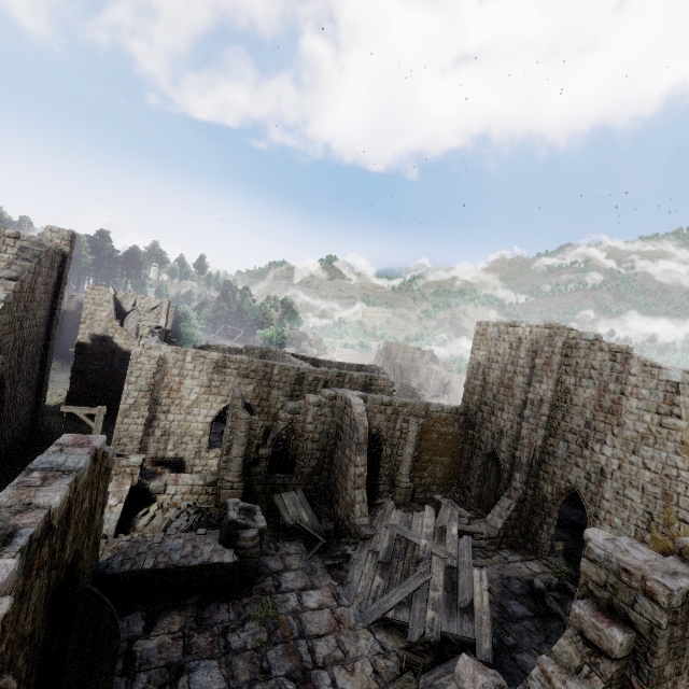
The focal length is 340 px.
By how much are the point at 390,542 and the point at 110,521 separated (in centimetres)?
1080

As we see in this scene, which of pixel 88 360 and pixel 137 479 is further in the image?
pixel 88 360

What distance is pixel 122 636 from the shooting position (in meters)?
9.28

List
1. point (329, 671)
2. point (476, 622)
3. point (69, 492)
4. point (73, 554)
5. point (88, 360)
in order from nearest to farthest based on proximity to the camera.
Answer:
point (69, 492)
point (73, 554)
point (329, 671)
point (476, 622)
point (88, 360)

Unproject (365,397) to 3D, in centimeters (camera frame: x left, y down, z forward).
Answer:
(-120, 304, 1962)

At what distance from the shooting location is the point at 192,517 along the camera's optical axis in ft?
47.6

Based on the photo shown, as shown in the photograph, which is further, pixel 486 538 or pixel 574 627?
pixel 486 538

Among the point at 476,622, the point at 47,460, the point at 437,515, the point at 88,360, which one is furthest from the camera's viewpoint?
the point at 88,360

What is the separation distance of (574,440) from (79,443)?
64.8 feet

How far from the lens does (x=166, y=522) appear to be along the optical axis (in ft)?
44.8

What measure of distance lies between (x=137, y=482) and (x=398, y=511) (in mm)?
11855

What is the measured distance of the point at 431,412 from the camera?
21.7 m

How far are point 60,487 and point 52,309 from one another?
21.7 metres

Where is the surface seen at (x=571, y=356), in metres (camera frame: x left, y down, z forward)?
(-11.78, 0.64, 17.91)

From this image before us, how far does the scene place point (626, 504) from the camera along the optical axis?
1477 centimetres

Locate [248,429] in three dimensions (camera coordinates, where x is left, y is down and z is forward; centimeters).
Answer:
(466, 409, 1666)

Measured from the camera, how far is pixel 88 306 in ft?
92.6

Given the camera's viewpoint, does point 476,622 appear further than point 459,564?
No

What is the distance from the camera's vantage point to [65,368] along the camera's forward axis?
147 ft

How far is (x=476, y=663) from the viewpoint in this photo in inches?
225

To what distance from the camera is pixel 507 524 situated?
1811 centimetres

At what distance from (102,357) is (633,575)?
34.3 metres

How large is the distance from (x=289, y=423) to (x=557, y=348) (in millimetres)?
14693
